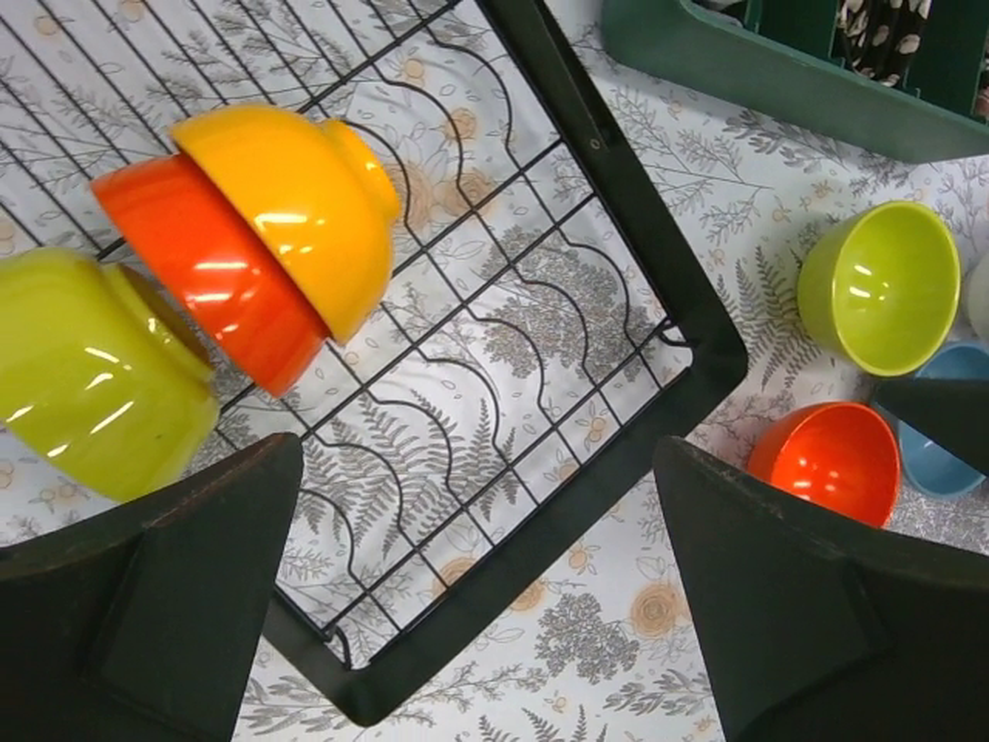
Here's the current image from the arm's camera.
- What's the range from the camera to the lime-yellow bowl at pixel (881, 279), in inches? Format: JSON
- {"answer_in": 16.6}
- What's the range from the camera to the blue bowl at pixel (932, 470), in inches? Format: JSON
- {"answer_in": 18.3}
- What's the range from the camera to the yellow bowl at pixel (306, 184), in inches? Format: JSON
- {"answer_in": 8.6}
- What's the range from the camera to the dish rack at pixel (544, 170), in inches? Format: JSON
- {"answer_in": 14.3}
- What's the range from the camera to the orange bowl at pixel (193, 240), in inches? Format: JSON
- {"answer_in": 8.2}
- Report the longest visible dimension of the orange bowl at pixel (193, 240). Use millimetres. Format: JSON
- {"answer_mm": 98}
